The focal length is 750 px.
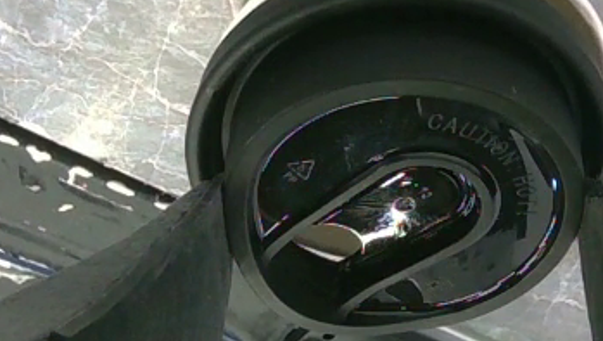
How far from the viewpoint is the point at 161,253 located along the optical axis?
0.354ft

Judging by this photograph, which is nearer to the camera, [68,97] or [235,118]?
[235,118]

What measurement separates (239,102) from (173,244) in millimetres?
38

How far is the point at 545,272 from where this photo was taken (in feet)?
0.50

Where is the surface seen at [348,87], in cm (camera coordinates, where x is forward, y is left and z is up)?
(12.2, -0.8, 1.4)

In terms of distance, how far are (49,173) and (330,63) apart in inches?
8.46

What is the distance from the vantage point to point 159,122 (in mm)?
298

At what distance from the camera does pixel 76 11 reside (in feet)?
0.87

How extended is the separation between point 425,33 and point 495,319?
0.29m

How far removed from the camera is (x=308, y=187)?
0.14 meters

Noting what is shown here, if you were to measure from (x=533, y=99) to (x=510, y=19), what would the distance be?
1.4 cm

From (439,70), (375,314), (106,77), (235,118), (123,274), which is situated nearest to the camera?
(123,274)

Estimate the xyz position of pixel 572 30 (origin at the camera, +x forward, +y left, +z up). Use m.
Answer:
(0.130, -0.050, 0.026)

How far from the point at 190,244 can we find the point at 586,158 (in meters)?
0.08

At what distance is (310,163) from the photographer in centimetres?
13.9

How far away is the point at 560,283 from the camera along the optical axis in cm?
37.0

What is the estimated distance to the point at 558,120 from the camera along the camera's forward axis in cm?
12.8

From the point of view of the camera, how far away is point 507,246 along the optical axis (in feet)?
0.49

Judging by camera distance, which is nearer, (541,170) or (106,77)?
(541,170)

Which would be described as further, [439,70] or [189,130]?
[189,130]

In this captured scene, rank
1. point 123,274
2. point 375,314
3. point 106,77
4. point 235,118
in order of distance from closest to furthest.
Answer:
point 123,274
point 235,118
point 375,314
point 106,77

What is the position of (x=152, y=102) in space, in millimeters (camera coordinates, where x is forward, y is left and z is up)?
(292, 55, 26)

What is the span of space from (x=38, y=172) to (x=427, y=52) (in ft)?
0.74
